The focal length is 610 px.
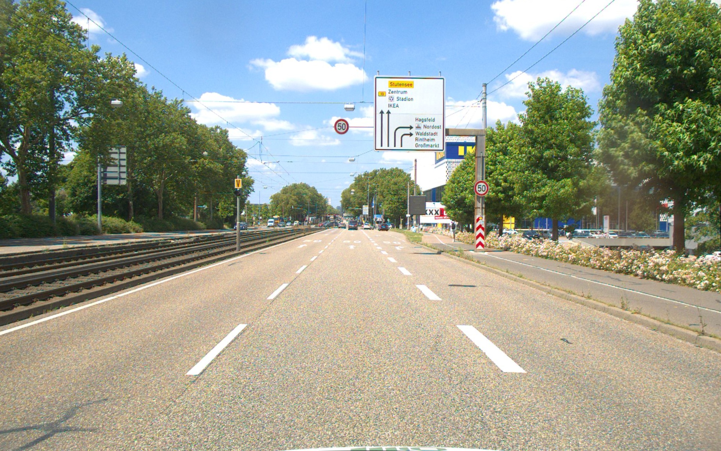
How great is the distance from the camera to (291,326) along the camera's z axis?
9.23 metres

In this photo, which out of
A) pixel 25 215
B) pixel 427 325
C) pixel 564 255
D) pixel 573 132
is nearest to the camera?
pixel 427 325

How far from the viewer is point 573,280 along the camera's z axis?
627 inches

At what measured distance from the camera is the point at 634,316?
10.2m

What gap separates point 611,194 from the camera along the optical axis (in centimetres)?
2898

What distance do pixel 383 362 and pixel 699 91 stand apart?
1504cm

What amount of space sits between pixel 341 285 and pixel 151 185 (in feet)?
230

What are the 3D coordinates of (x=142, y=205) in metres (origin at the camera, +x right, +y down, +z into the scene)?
(-27.36, -1.86, 74.08)

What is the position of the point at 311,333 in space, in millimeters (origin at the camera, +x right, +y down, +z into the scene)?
(-777, 1504, 8535)

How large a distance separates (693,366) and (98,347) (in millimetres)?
7070

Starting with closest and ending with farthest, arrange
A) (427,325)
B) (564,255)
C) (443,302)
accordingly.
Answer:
(427,325)
(443,302)
(564,255)

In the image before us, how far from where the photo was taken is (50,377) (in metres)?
6.05

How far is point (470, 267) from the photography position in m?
22.6

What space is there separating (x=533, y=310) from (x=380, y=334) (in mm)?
3903

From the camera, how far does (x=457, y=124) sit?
29733 millimetres

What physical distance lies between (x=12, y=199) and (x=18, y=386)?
5018cm

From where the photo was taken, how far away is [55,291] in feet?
46.4

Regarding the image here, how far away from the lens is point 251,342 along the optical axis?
781 cm

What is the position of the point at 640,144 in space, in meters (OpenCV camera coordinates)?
(7.49, -2.02, 16.58)

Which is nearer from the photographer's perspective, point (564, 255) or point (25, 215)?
point (564, 255)

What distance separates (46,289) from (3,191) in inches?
1692

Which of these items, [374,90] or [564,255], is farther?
[374,90]
